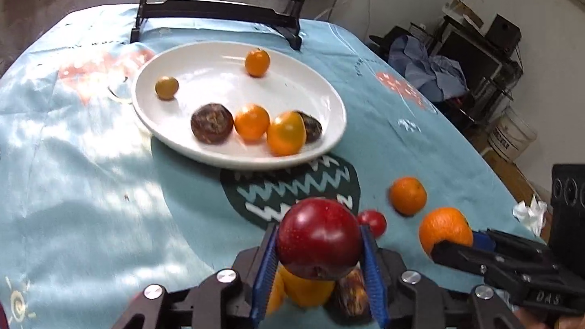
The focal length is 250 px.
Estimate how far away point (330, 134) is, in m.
0.273
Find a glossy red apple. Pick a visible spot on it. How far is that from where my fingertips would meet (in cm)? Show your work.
Where the fingertips would meet: pixel (317, 230), depth ≈ 13.1 cm
Glossy red apple: pixel (318, 237), depth ≈ 9.9 cm
Ahead = object depth - fingertip depth = 9.9 - 13.1 = -3.2 cm
Right of the fingertips ≈ 0.0 cm
Down from the fingertips ≈ -0.6 cm
Distance = √(ahead² + right² + down²) = √((-3.2)² + 0.0² + (-0.6)²) = 3.3 cm
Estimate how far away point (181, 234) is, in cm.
16.0
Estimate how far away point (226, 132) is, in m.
0.222
